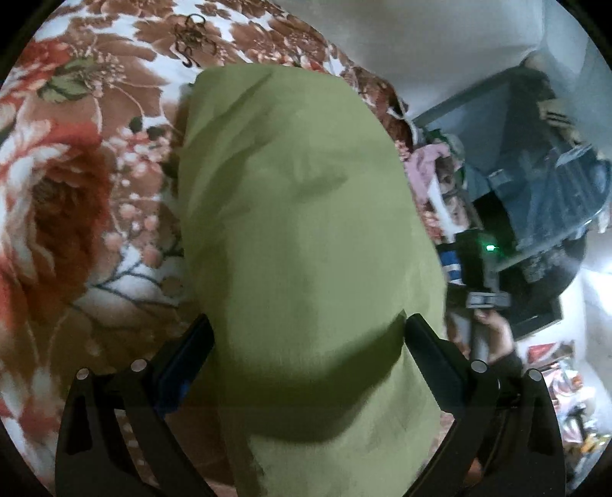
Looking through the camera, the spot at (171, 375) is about 6 cm away.
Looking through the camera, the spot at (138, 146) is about 12 cm away.
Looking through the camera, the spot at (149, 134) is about 13 cm away.
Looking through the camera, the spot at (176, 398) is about 6 cm away.
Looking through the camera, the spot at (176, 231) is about 13 cm away.
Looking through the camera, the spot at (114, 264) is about 9 cm away.
